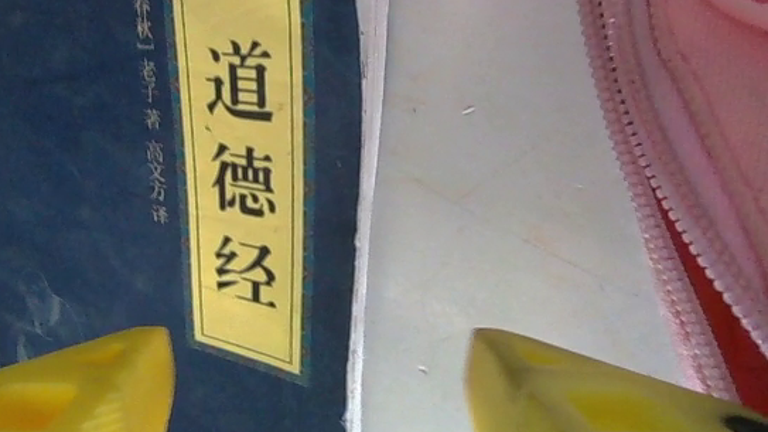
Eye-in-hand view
In gripper coordinates, the offset from the fingertips to the navy book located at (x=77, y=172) is 6.2cm to the left, 0.5cm up and 5.4cm forward.
